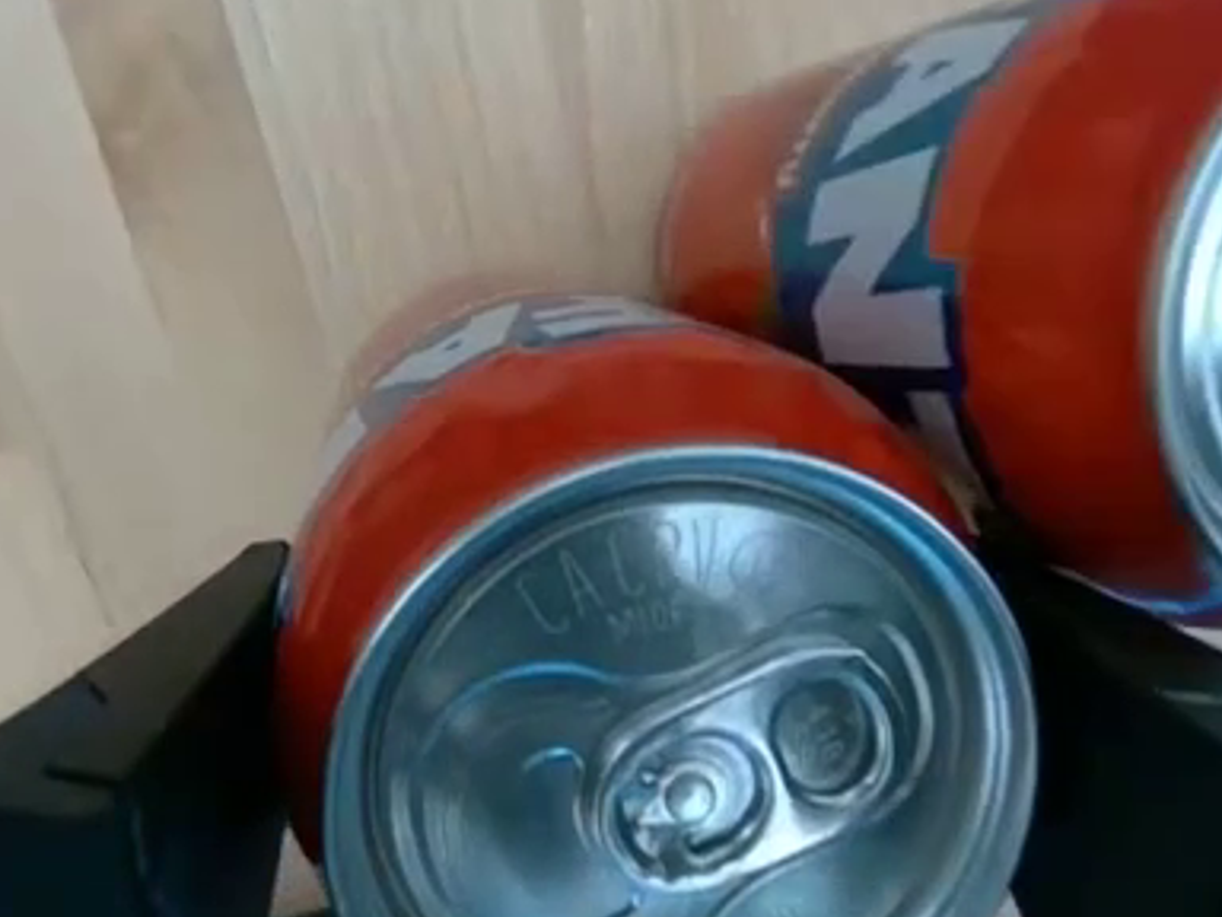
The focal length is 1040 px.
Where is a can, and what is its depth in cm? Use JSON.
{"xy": [653, 686], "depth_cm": 7.7}
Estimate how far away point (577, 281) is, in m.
0.189
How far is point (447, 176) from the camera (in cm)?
18.3
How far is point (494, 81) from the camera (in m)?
0.181
